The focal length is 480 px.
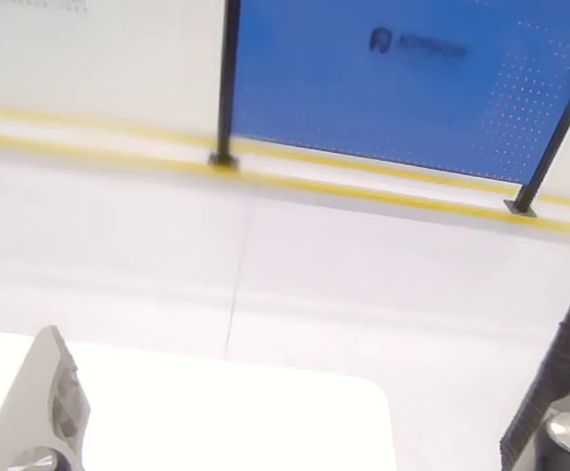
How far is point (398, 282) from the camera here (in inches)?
65.29

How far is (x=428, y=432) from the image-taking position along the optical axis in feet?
3.834

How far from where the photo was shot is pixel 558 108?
80.74 inches

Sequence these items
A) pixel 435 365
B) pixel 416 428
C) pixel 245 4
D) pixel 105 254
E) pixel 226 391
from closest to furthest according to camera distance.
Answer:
pixel 226 391 < pixel 416 428 < pixel 435 365 < pixel 105 254 < pixel 245 4

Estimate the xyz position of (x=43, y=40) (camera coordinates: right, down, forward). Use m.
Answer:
(-0.968, -0.777, 2.065)

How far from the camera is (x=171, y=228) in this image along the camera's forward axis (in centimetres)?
176.1

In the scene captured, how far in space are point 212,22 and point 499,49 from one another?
114.9 centimetres

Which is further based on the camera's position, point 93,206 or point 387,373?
point 93,206

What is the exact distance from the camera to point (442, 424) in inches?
47.15

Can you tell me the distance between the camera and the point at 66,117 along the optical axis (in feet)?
7.345

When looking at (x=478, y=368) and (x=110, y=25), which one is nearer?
(x=478, y=368)

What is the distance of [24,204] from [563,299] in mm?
2007

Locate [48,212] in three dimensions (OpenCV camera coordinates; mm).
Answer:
(-833, -77, 1754)

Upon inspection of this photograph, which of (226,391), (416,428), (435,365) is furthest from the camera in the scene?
(435,365)

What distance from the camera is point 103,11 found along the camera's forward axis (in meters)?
1.987

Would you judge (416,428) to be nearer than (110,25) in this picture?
Yes

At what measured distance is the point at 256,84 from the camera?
2087 millimetres

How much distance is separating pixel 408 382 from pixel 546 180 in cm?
148.5

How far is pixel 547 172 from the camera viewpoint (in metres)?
2.221

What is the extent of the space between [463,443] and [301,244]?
899 mm

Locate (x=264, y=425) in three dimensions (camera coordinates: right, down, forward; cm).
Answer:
(-1.9, 17.4, 42.2)

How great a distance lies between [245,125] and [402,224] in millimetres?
820

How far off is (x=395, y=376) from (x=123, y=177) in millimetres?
1329
